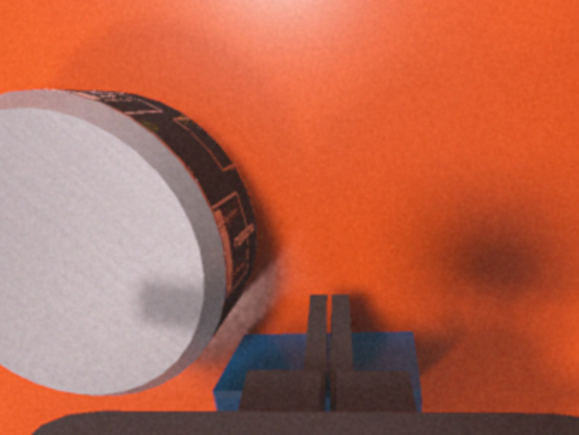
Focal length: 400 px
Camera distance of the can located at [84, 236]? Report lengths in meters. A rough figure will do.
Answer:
about 0.10 meters
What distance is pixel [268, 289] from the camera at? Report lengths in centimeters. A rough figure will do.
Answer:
about 14 centimeters
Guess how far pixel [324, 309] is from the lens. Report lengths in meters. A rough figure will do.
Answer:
about 0.11 meters
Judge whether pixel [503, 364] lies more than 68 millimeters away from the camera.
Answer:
yes
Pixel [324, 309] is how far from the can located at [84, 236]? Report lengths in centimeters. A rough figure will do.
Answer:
about 6 centimeters
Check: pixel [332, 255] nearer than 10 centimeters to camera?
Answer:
no
